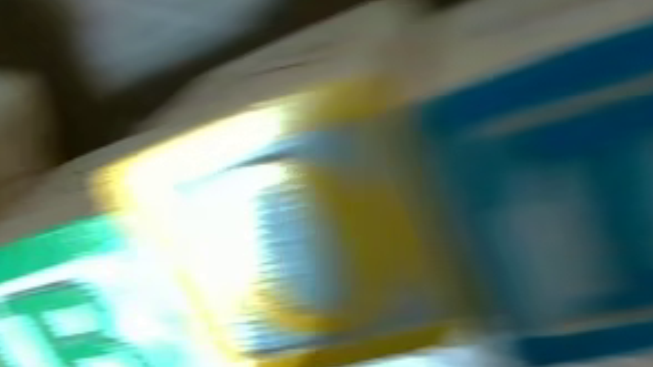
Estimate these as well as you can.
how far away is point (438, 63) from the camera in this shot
6.8 cm
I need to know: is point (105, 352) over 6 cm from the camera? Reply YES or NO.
YES
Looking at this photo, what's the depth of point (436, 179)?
6.5 cm
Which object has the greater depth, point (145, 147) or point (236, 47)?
point (236, 47)
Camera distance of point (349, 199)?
6.6 cm
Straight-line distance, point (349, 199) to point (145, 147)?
2.1 cm
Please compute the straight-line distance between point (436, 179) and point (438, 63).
1.1 cm
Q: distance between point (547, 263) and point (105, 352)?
4.9 cm
